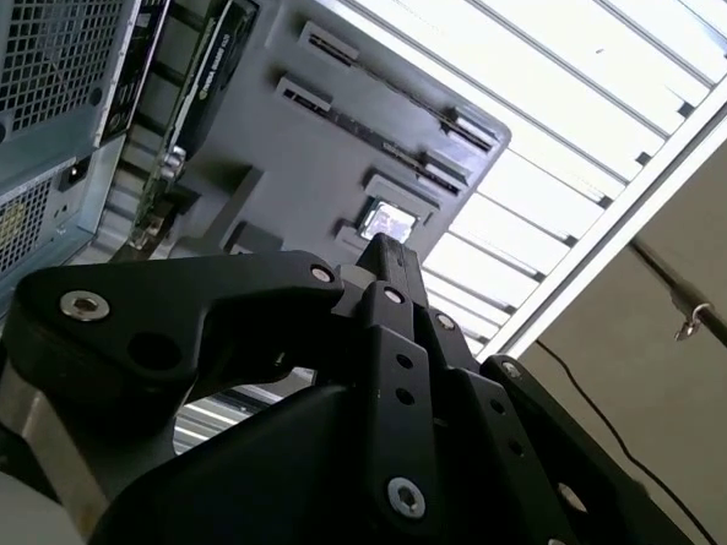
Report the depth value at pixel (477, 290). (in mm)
417 millimeters
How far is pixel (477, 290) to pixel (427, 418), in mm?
350 millimeters
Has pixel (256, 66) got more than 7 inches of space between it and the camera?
Yes
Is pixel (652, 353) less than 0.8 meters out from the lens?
No
